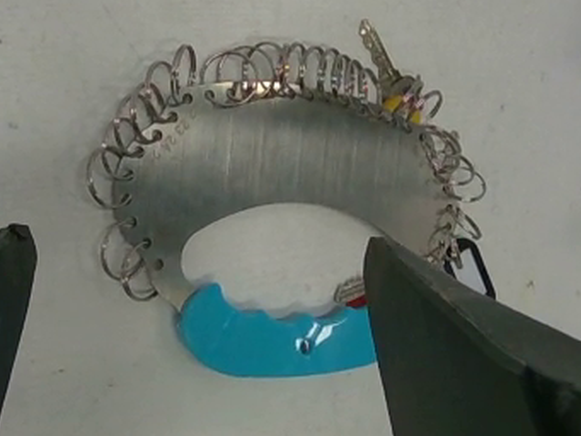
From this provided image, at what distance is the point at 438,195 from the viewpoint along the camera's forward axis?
13.39 inches

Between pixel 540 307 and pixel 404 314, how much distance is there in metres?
0.31

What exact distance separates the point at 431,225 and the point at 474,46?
0.312 ft

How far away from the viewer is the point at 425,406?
0.11 meters

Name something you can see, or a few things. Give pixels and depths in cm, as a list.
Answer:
- silver key (380,62): 31.2 cm

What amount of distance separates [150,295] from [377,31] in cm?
15.9

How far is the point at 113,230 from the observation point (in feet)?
0.81

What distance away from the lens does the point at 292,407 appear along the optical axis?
0.30 metres

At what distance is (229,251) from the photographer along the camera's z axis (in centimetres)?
27.6

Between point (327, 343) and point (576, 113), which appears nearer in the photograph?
point (327, 343)

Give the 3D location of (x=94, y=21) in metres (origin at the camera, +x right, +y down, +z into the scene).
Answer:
(-0.071, -0.071, 0.233)

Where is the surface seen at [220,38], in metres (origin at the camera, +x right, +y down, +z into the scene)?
(-0.028, -0.072, 0.264)

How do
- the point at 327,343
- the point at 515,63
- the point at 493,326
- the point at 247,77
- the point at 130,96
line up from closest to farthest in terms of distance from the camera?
the point at 493,326 < the point at 130,96 < the point at 247,77 < the point at 327,343 < the point at 515,63

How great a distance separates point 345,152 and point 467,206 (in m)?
0.09

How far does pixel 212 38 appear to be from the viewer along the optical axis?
262mm

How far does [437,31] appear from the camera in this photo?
332 mm

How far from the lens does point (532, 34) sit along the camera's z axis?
0.38 meters

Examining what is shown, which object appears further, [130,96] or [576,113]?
[576,113]
